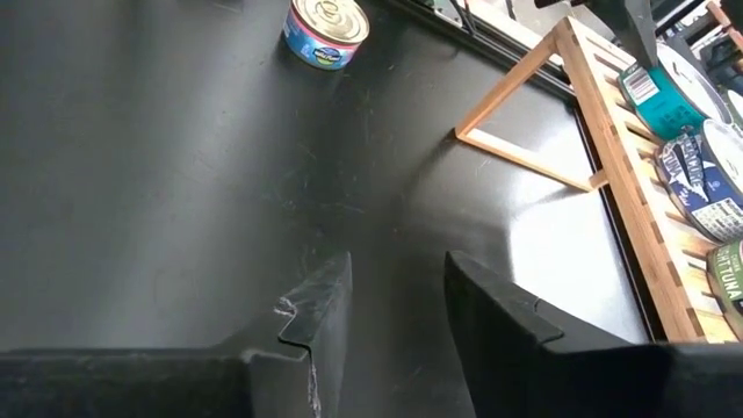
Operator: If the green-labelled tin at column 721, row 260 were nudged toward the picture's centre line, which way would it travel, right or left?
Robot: left
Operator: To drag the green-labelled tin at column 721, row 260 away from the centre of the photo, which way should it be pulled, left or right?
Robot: right
